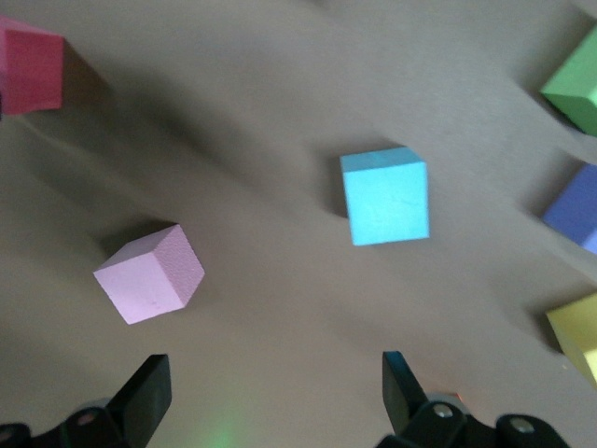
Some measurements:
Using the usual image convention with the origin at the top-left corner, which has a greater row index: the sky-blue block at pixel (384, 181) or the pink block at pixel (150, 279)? The pink block.
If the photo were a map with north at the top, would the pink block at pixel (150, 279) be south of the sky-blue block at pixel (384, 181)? Yes.
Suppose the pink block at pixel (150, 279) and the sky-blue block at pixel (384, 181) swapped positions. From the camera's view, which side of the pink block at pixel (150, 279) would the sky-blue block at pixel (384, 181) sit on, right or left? Left.
